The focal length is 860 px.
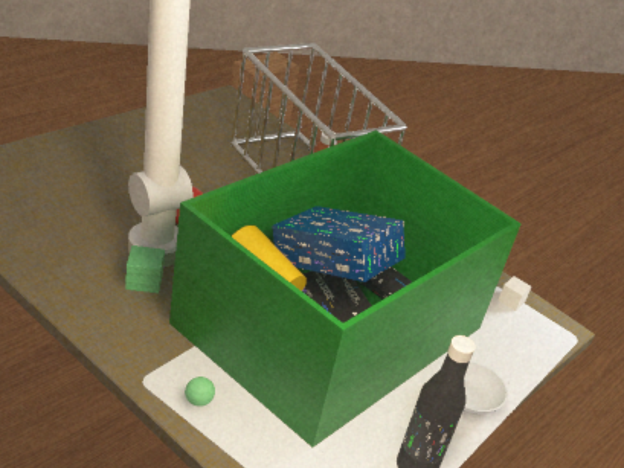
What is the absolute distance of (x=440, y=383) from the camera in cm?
104.4

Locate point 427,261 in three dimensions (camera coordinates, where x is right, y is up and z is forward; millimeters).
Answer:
(194, -46, 1428)

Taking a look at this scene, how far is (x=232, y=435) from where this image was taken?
3.767 ft

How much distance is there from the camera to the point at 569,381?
102.93 inches

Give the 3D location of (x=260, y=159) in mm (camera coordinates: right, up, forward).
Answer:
(-95, 139, 1641)

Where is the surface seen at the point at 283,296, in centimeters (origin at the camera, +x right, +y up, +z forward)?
(-3.6, -7.8, 108.2)

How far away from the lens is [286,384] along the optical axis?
44.99 inches

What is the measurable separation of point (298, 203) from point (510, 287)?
1.303 feet

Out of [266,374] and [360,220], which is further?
[360,220]

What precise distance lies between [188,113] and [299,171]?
55.3cm

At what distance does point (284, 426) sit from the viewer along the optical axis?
117.4cm

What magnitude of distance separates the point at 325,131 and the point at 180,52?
30.1 cm

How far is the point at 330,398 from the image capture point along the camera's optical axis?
1103 millimetres

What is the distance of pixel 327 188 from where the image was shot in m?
1.396

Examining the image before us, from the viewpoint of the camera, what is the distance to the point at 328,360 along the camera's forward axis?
1060 mm

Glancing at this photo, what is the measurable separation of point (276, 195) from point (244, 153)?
0.397 m

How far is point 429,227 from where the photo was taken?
1.401 metres

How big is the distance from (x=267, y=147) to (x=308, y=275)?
473mm

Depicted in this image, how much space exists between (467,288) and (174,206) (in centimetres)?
46.4
